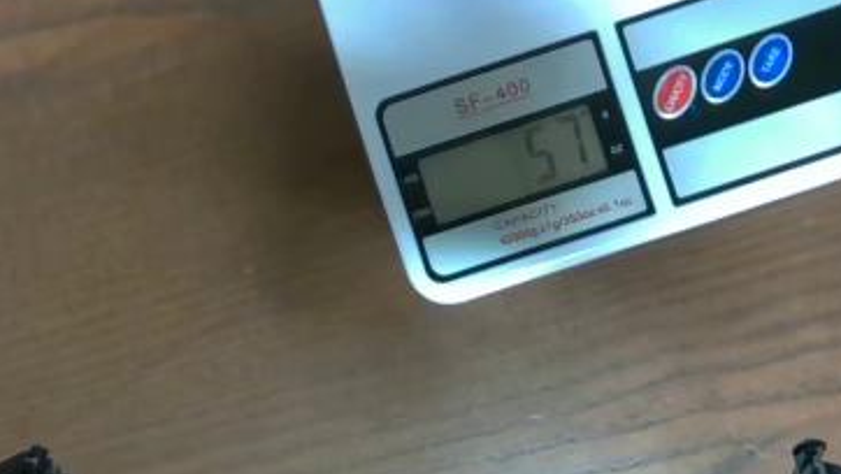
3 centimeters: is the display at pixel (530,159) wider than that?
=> no
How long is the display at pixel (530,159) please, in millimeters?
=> 51 millimeters
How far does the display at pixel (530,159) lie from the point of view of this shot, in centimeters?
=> 21.7 centimeters
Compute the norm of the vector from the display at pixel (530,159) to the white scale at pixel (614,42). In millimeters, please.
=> 41 millimeters
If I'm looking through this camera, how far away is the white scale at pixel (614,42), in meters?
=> 0.216 meters
